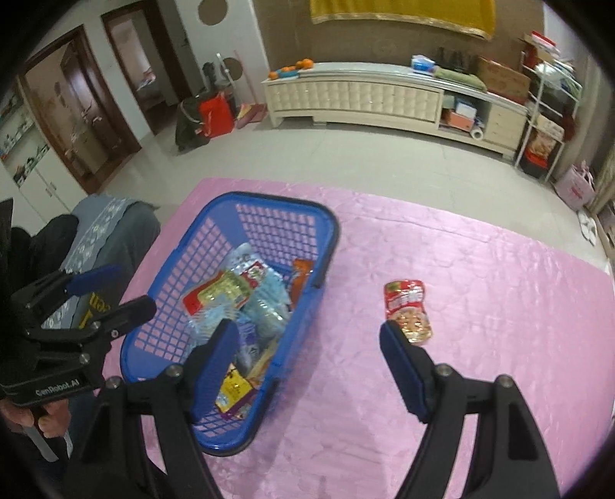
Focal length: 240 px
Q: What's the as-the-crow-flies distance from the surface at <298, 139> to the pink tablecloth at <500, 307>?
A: They're about 1.393 m apart.
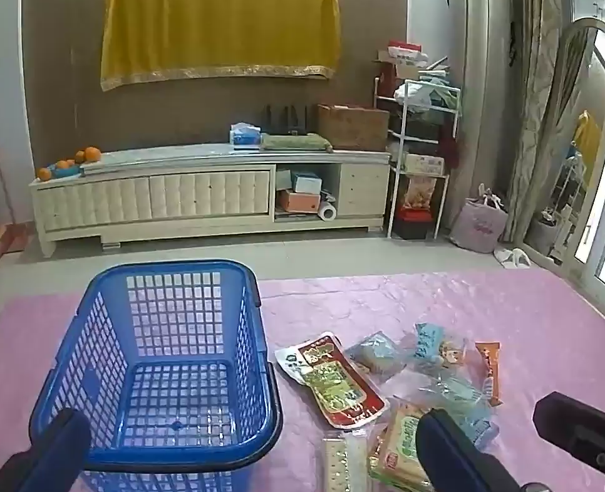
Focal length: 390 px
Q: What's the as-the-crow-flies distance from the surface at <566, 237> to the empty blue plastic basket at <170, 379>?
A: They're about 2.618 m apart.
